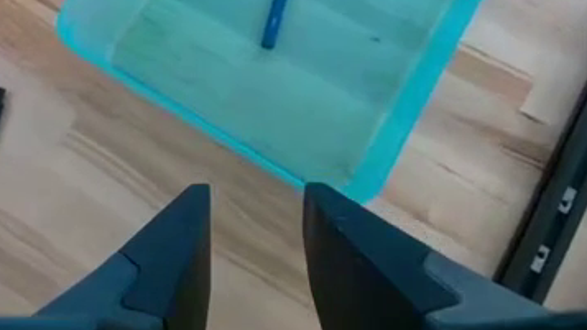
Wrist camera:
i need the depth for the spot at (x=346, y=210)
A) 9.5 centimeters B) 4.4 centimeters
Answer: A
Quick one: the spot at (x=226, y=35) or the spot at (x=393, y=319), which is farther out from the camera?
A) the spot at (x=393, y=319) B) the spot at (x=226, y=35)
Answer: B
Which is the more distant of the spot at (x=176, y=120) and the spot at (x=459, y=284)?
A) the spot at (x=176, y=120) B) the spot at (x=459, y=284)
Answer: A
